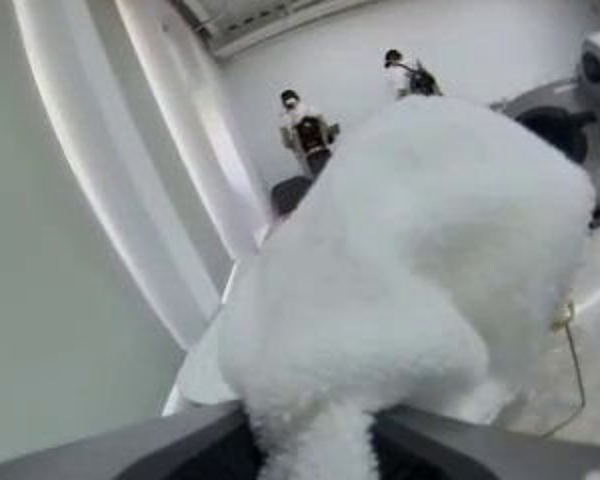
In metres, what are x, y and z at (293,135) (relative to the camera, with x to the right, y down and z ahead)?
(-0.065, -1.053, 2.915)

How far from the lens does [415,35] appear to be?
3.410 m

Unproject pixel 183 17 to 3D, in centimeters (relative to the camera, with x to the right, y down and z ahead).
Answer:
(-110.9, -218.8, 242.3)

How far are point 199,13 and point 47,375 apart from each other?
10.466ft

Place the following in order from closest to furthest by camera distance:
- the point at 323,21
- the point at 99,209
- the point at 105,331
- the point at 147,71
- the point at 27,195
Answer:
the point at 27,195, the point at 105,331, the point at 99,209, the point at 147,71, the point at 323,21

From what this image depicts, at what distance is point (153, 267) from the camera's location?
1.000 meters

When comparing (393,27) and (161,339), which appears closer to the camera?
(161,339)

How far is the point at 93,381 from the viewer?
0.649 meters

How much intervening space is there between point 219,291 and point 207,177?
2.450 ft

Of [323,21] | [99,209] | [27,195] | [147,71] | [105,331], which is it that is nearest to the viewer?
[27,195]

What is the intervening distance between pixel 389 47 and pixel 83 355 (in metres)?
4.342

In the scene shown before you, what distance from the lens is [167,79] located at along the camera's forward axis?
1663mm

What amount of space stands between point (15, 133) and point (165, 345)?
869 millimetres

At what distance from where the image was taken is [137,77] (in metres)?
1.479

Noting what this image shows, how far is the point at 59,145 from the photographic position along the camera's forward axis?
0.815 m

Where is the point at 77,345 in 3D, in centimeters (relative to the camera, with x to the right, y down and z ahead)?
(-58.8, 27.6, 65.0)

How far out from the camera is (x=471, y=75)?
11.651 feet

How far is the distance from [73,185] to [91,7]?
114.4 cm

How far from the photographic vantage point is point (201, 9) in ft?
7.809

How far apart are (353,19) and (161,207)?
3774 millimetres

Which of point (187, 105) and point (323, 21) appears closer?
point (187, 105)

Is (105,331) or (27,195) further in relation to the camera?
(105,331)

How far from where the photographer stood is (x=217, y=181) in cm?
189.8
